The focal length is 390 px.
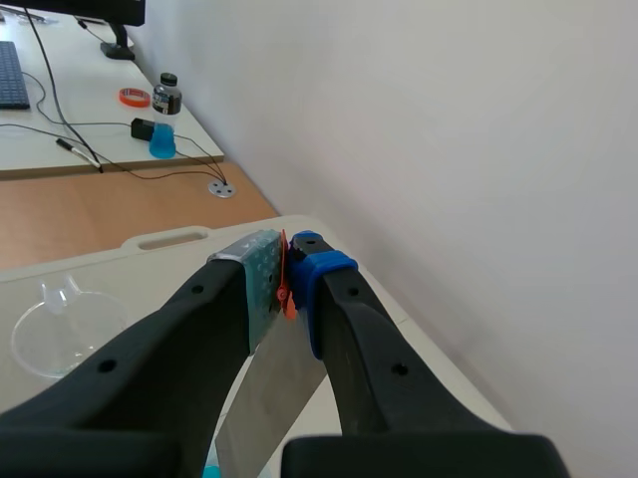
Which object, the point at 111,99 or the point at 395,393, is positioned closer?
the point at 395,393

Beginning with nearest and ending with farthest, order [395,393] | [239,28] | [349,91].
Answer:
[395,393] < [349,91] < [239,28]

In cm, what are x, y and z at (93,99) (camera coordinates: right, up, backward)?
(-69.4, 41.1, -115.3)

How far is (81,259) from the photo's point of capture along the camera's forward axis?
490mm

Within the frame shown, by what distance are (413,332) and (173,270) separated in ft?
1.163

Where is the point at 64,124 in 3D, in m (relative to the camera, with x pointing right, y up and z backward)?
(-0.686, 0.293, -1.013)

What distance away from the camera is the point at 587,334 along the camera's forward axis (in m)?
0.548

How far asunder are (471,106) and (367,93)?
22.0 centimetres

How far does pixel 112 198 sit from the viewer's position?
0.888 m

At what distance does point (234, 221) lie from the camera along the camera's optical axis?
96.8cm

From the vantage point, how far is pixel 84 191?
2.874 feet

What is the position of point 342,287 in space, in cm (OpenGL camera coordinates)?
(0.4, -1.2, -9.4)

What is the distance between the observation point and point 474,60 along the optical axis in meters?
0.584

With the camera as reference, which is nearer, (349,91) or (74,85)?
(349,91)

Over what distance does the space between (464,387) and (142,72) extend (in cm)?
154.6

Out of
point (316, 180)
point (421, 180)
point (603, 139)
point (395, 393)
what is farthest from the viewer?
point (316, 180)

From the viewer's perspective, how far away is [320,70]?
0.828m

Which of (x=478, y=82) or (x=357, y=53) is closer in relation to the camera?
(x=478, y=82)

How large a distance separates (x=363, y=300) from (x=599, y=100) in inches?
21.53

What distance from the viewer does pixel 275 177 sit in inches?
40.87

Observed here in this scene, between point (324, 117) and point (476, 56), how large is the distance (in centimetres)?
35.4

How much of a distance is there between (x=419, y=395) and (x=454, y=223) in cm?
64.8

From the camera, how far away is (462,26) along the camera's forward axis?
585 mm
